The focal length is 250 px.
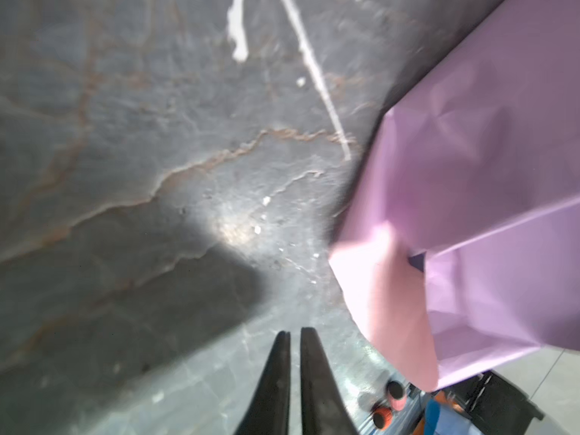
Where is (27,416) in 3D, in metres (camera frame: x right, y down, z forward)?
(-0.062, 0.044, 0.065)

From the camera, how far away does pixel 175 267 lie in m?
0.07

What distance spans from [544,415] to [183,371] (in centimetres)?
55.7

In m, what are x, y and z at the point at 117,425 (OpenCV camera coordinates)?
(-0.053, 0.059, 0.083)

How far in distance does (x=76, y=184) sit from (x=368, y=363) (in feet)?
0.80

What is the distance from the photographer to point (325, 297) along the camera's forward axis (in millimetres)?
134

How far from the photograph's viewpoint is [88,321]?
6.5 cm

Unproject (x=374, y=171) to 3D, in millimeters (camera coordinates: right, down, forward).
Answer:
(35, -18, 103)

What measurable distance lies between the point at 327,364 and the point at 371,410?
309 mm

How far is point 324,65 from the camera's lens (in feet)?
0.25

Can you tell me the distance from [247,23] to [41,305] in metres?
0.07

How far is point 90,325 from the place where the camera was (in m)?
0.07

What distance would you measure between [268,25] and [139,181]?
0.05 m

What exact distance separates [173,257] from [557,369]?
36.81 inches

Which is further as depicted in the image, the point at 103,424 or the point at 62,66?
the point at 103,424

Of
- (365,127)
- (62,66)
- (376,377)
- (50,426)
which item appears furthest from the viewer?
(376,377)

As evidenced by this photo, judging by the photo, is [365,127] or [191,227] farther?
[365,127]

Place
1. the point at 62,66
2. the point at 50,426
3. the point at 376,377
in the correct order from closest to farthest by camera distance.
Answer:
1. the point at 62,66
2. the point at 50,426
3. the point at 376,377

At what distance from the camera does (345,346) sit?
0.18 m

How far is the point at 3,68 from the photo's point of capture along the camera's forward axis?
0.132ft

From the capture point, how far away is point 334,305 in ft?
0.47

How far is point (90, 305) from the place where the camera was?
2.49 inches

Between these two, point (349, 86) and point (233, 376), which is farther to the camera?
point (233, 376)
